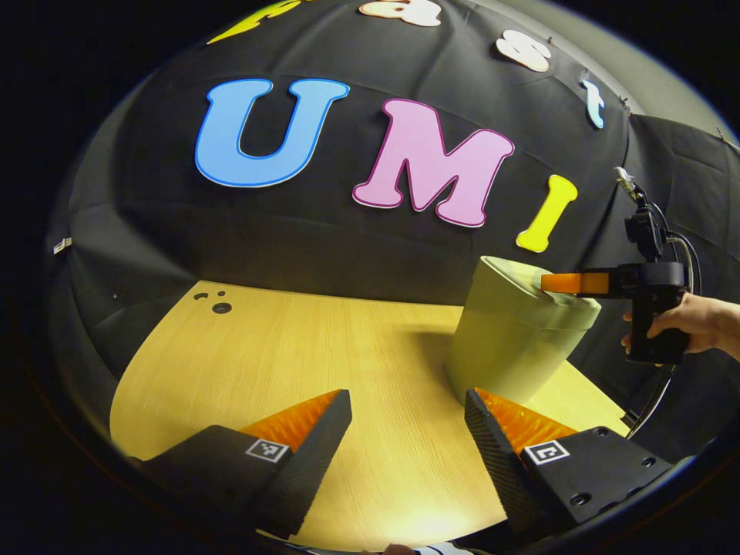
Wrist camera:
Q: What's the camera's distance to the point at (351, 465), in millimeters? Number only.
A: 251
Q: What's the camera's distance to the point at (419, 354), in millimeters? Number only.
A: 535
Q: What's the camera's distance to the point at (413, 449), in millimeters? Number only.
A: 289
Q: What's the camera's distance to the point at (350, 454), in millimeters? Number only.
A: 271
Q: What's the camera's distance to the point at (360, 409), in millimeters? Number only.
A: 364
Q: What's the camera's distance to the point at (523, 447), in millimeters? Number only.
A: 62
